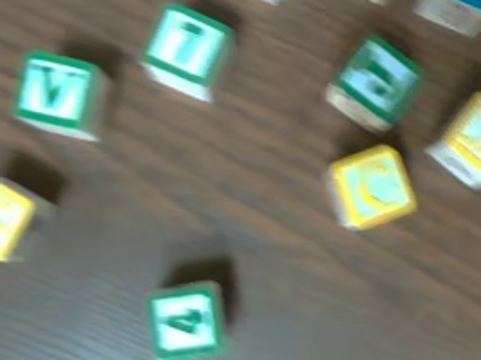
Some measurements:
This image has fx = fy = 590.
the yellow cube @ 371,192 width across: 4 centimeters
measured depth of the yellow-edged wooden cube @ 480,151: 27 centimeters
